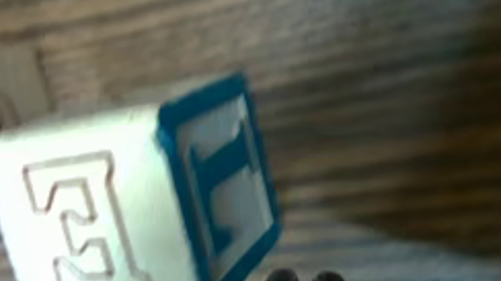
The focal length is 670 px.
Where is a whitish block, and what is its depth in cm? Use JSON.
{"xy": [132, 191], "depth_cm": 8.8}
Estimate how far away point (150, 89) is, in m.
0.118
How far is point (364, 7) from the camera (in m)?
0.105
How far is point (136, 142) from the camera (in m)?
0.087
